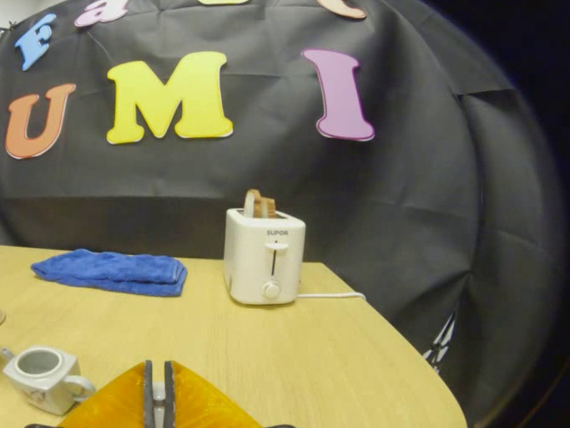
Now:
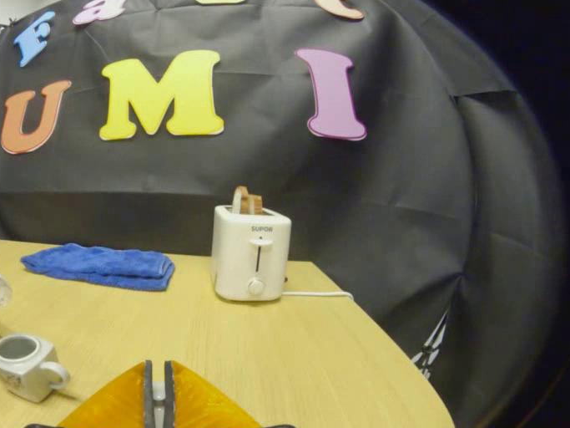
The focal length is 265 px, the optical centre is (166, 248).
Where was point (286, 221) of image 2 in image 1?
[300, 224]
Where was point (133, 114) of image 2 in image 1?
[141, 117]
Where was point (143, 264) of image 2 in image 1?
[157, 269]
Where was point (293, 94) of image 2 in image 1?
[301, 95]
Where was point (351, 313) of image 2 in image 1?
[364, 313]
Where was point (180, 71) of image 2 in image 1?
[187, 73]
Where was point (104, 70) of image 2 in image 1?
[109, 73]
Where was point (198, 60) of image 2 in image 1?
[204, 62]
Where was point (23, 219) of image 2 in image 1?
[31, 225]
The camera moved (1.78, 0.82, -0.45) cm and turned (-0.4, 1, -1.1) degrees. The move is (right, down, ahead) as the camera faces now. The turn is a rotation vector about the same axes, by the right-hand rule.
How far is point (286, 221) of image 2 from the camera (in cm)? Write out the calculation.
Match in image 1: (300, 224)
Lens distortion: too large to triangulate
Estimated depth ≈ 40.0 cm
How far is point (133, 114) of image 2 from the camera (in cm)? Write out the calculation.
Match in image 1: (141, 117)
Lens distortion: too large to triangulate
Estimated depth ≈ 66.2 cm
